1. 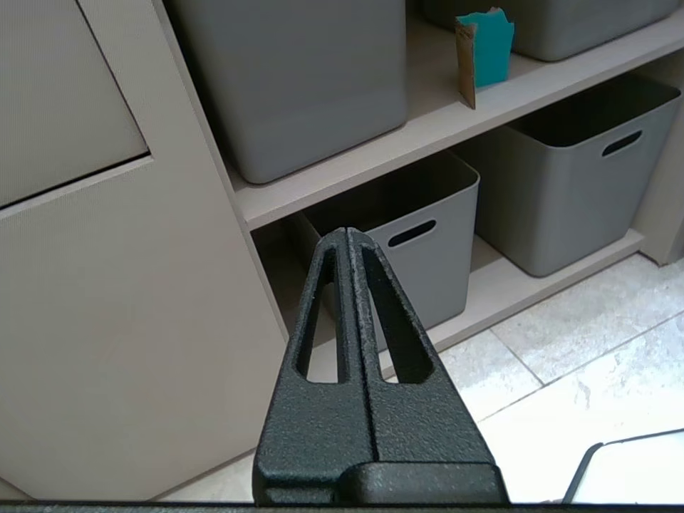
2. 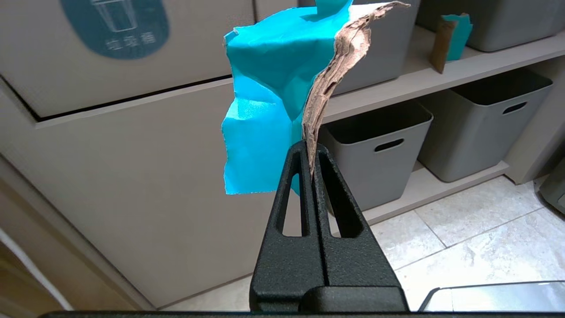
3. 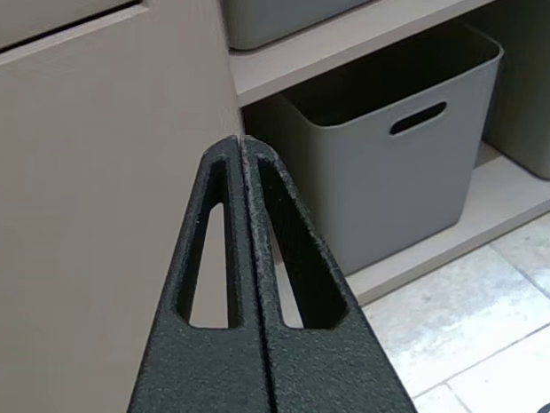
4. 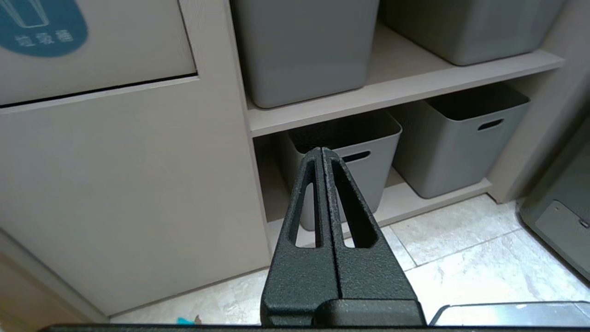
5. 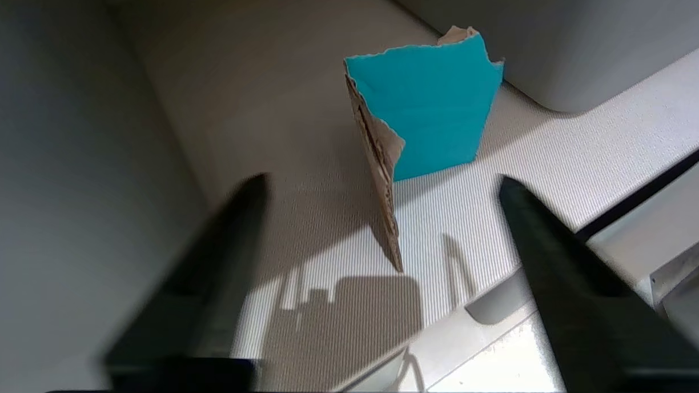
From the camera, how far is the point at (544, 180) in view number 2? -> It's about 923 millimeters away.
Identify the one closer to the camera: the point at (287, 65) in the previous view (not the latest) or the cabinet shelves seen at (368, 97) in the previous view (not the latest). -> The point at (287, 65) in the previous view (not the latest) is closest.
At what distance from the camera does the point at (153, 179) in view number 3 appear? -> Maybe 516 millimeters.
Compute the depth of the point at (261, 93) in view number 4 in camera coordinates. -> About 540 millimeters.
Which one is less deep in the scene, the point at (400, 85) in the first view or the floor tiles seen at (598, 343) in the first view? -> The point at (400, 85) in the first view is in front.
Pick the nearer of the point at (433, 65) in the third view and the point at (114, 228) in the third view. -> The closer one is the point at (114, 228) in the third view.
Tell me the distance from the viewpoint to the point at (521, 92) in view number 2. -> The point at (521, 92) in view number 2 sits about 813 millimeters away.
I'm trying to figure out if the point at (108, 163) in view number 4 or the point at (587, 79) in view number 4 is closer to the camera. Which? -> That would be the point at (108, 163) in view number 4.
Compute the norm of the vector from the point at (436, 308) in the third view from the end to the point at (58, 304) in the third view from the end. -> About 544 millimeters.
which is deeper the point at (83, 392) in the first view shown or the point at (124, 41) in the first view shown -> The point at (83, 392) in the first view shown, by depth.
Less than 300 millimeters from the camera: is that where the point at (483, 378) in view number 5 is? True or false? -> False
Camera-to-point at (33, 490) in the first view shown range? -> The camera is 628 millimeters from the point at (33, 490) in the first view shown.
